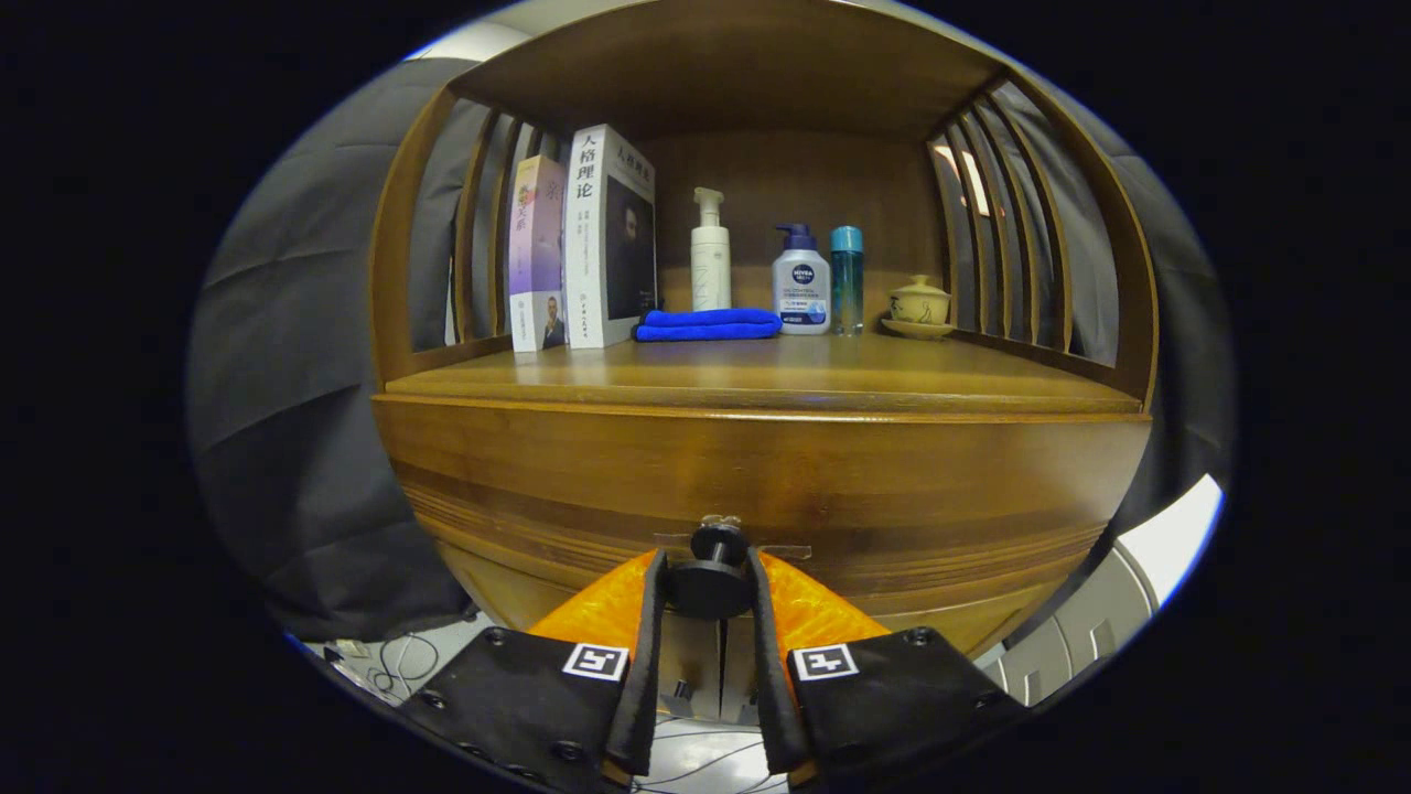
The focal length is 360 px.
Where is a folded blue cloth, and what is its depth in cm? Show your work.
Pixel: (708, 323)
Edge pixels: (638, 327), (780, 323)
Span in the image = √((780 − 638)² + (327 − 323)²) = 142 px
Real span ≈ 13.3 cm
Depth = focal length × real span ÷ span in the image = 360 × 13.3 ÷ 142 = 33.7 cm
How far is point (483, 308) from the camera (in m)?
0.298
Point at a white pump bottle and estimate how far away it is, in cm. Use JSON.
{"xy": [710, 251], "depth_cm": 35.2}
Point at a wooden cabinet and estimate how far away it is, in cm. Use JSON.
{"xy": [761, 475], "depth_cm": 14.6}
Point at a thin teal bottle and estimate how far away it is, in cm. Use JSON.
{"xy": [847, 278], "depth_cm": 35.2}
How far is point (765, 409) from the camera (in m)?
0.141
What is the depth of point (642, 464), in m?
0.154
